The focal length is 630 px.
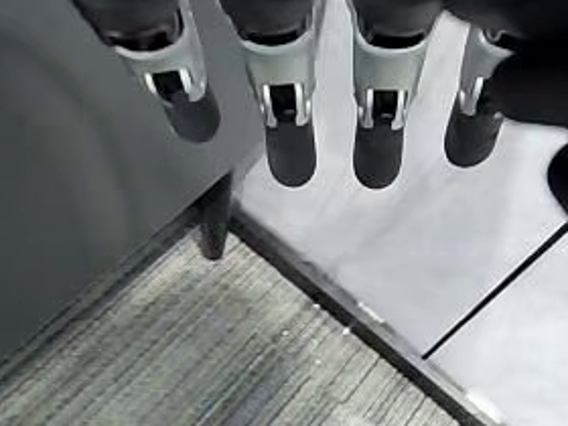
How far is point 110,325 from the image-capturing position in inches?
26.44

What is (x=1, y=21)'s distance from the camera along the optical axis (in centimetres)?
27.4

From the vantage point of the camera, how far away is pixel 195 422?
636 millimetres

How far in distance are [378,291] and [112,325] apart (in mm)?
281

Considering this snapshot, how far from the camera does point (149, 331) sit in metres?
0.673

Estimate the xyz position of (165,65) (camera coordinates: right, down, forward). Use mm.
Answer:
(-26, -32, 148)

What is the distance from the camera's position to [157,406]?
64.1 cm

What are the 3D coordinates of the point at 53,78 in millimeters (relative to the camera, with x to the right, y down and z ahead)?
(-101, -59, 304)

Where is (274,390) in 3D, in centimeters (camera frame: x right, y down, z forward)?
(-0.9, 18.6, 65.5)

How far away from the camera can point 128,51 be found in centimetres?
14.1

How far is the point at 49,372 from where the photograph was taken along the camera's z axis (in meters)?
0.644

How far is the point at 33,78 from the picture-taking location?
295 mm

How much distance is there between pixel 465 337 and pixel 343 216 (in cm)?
17.8

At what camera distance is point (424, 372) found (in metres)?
0.673
